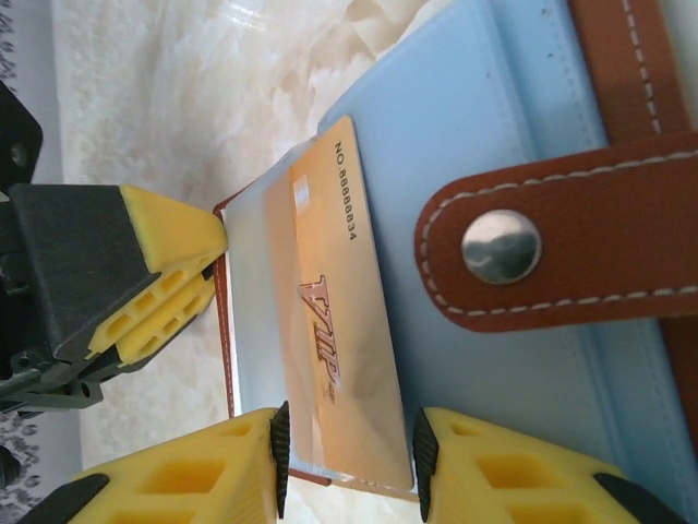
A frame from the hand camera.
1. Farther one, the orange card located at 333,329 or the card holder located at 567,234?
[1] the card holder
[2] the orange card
[2] the orange card
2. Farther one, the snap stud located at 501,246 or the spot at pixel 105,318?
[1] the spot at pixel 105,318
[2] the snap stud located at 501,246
[1] the spot at pixel 105,318
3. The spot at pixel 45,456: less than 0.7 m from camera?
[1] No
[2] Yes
[2] Yes
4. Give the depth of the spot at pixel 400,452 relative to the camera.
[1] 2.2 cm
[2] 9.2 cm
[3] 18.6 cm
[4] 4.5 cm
[2] 9.2 cm
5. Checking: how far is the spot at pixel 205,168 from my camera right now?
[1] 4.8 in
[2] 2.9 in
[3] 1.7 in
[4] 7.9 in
[4] 7.9 in
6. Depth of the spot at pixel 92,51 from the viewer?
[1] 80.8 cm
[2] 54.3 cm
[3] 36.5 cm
[3] 36.5 cm
